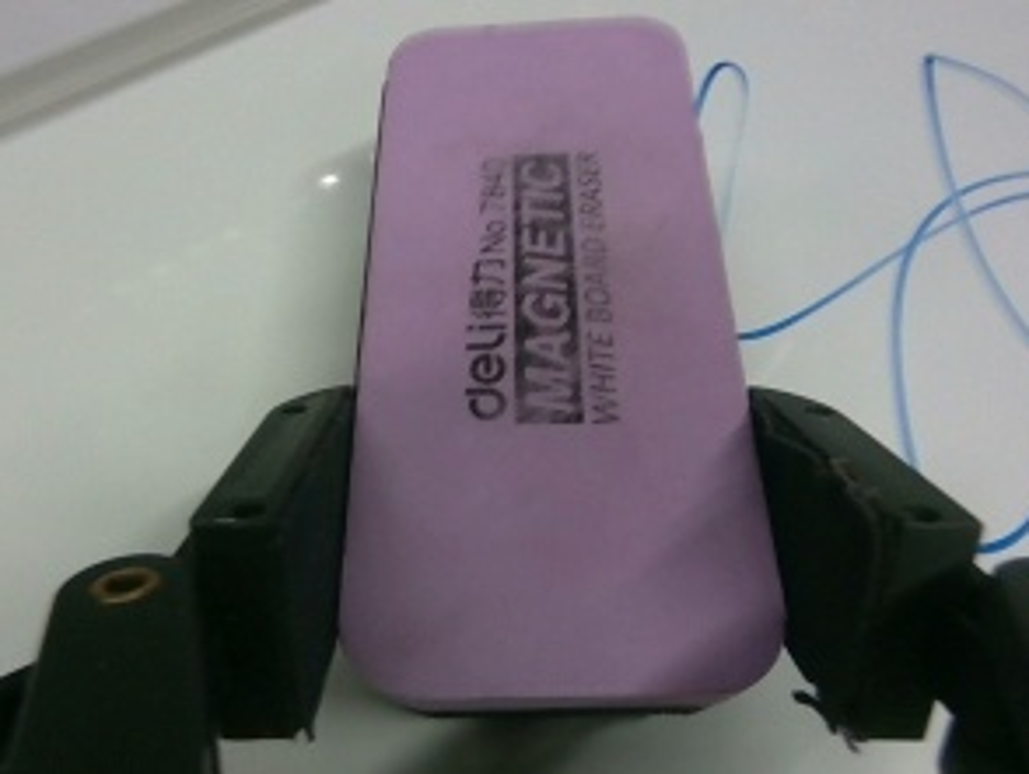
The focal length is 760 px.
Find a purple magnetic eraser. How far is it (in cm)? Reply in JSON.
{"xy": [561, 586], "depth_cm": 8.1}
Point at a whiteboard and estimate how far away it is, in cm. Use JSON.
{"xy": [29, 330], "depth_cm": 14.3}
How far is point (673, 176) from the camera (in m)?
0.101
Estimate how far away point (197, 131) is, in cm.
16.5
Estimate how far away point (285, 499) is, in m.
0.071
